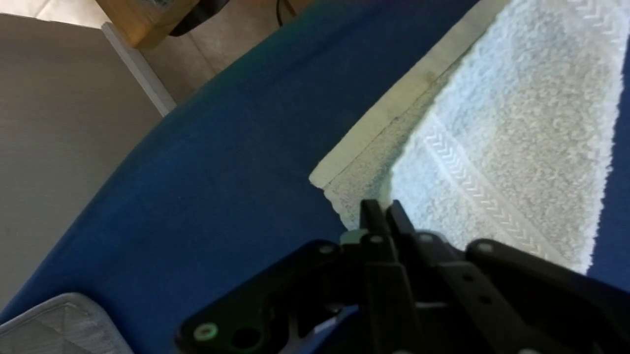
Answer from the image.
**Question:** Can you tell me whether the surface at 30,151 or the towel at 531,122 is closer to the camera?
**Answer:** The towel at 531,122

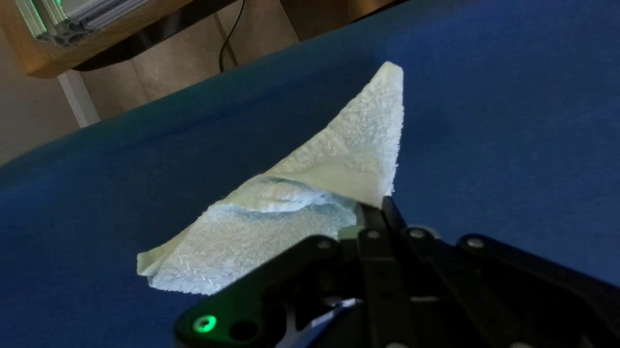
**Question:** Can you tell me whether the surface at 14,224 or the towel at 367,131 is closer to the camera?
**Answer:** The towel at 367,131

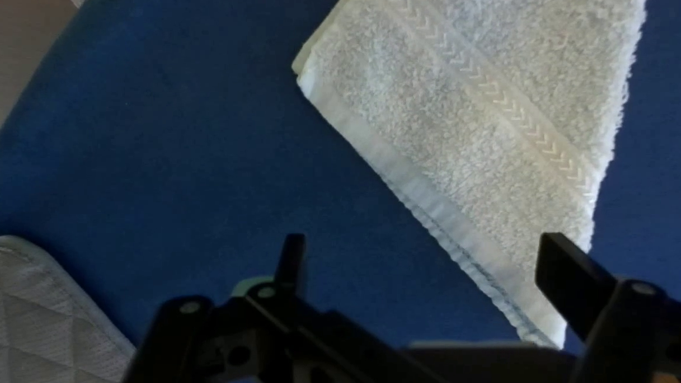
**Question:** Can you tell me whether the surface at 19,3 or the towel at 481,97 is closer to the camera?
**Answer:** The towel at 481,97

